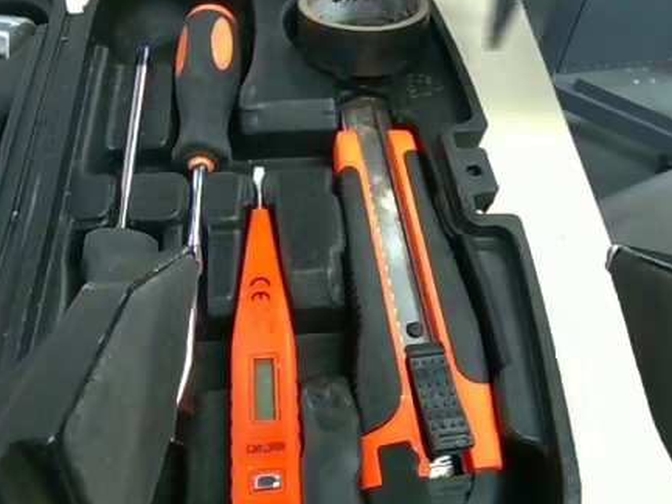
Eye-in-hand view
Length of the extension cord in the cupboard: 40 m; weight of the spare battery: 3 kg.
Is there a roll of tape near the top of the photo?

Yes, there is.

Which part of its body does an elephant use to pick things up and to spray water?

An elephant uses its trunk.

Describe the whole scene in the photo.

A black molded tool case holds several hand tools, including an orange and black utility knife, an orange voltage tester and screwdrivers. A dark ring-shaped roll sits near the top, and the case rests on a pale surface. Dark gripper fingers show at the left and right edges.

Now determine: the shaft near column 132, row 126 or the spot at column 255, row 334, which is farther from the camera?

shaft near column 132, row 126

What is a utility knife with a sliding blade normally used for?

It is used for cutting materials such as cardboard, paper or tape.

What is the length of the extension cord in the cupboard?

40 m

